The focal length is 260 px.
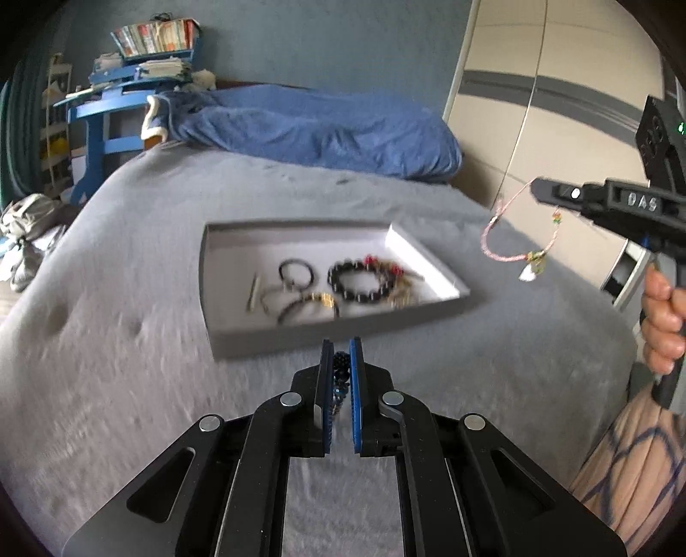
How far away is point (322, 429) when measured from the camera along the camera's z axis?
0.07m

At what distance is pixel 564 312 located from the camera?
1.300ft

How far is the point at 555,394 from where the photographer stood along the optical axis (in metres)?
0.22

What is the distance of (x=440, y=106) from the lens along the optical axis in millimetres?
1713

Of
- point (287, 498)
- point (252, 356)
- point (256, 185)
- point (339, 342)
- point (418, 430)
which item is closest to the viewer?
point (418, 430)

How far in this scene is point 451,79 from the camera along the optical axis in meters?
1.56

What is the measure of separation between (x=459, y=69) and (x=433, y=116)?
1152 millimetres

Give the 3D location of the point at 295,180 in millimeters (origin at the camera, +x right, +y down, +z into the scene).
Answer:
(-126, -267, 642)

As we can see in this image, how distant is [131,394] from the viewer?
0.14 m

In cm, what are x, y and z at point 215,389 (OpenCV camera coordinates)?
(-9.6, 8.0, 17.0)

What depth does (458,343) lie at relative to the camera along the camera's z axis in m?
0.27

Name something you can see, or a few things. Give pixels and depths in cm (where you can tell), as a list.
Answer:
- grey bed (129, 343): 17.3 cm
- small pale bar (254, 294): 26.5 cm
- dark beaded bracelet (341, 364)
- grey shallow box (327, 332): 21.9 cm
- pink braided cord bracelet (510, 253)

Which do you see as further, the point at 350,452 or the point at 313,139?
the point at 313,139

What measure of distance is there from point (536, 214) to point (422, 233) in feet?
3.80

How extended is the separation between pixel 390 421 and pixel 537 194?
0.19m

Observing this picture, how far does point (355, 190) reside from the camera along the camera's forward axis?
2.238 feet

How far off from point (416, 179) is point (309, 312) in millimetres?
988

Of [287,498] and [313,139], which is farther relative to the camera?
[313,139]
